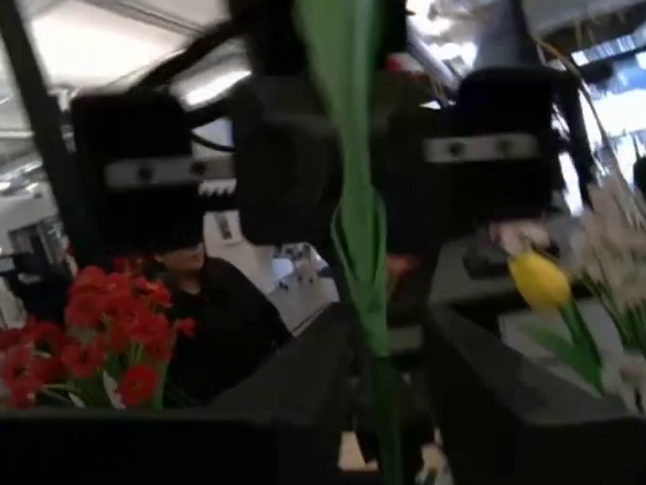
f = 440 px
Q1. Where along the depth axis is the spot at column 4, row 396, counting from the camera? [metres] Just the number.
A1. 0.388

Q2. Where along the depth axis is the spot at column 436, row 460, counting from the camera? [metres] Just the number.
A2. 0.556

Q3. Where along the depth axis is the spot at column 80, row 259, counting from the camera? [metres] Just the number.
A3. 0.607

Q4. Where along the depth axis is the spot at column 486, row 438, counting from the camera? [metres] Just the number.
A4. 0.067

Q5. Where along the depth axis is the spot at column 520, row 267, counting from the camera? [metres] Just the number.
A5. 0.342

